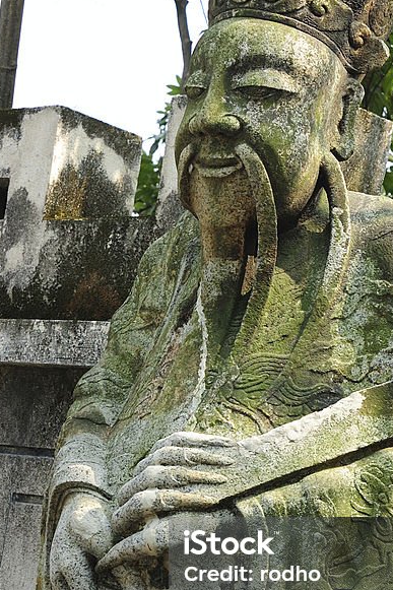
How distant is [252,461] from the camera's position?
3.73m

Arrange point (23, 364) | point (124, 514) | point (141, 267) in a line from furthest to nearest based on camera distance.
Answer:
point (23, 364) → point (141, 267) → point (124, 514)

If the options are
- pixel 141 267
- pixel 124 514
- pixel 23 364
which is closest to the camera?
pixel 124 514

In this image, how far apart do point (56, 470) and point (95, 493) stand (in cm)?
21

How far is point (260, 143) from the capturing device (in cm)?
394

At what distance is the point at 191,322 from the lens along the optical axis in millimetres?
4287

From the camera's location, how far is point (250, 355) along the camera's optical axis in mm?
4006

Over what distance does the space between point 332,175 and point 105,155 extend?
2.34 m

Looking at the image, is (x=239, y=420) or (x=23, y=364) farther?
(x=23, y=364)

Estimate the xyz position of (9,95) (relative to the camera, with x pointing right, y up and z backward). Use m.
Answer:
(-1.02, 1.08, -8.09)

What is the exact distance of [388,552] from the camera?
3.73 metres

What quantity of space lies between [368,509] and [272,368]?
0.49 metres

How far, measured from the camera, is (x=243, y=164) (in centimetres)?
396

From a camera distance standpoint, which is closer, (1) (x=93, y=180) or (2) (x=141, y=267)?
(2) (x=141, y=267)

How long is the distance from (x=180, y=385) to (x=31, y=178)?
2358 millimetres

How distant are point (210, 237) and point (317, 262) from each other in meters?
0.31

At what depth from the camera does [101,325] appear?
5.67m

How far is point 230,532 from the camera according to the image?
12.2 ft

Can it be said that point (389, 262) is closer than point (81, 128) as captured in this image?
Yes

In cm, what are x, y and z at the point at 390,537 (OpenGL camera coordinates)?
(50, -63, -374)

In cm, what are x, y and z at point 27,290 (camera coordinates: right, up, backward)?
(-71, 2, -621)

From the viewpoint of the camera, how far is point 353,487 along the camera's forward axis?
3738 millimetres

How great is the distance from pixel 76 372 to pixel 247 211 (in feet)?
6.73
